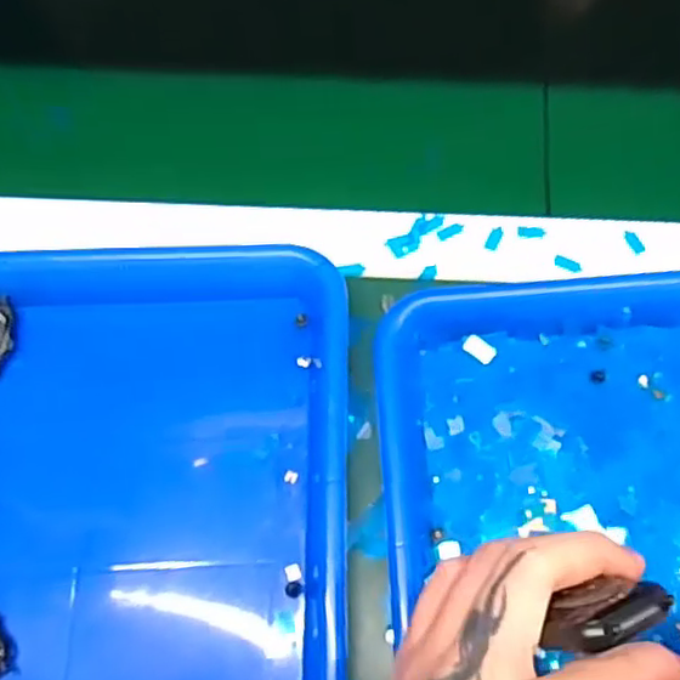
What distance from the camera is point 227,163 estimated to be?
102.5 cm

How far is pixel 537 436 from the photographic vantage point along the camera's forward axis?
35.9 centimetres

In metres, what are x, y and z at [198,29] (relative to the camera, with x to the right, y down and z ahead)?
(-0.302, -0.687, 1.845)

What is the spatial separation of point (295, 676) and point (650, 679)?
6.68 inches

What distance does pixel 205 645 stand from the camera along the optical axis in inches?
13.54

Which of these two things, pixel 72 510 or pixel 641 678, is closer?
pixel 641 678

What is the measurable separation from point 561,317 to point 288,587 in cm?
18.5

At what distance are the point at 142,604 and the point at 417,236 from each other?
0.23 metres

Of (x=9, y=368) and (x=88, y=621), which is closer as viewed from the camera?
(x=88, y=621)

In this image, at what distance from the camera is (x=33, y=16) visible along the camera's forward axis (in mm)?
1766

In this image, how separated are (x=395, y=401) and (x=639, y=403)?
12.2 cm

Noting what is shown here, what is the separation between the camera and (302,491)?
364 millimetres

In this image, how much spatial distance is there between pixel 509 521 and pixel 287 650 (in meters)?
0.12

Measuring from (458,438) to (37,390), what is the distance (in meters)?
0.21

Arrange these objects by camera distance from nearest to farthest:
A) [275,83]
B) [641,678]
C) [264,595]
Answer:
[641,678]
[264,595]
[275,83]

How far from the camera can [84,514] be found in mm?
380

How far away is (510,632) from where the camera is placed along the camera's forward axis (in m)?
0.21

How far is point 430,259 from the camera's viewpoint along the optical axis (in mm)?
416

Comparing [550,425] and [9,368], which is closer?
[550,425]

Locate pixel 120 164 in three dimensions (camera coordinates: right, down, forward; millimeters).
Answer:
(-253, -204, 982)

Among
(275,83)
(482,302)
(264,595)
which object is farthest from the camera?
(275,83)

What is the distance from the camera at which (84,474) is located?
390 mm

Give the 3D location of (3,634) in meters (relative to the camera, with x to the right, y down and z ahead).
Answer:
(-0.145, 0.130, 0.352)
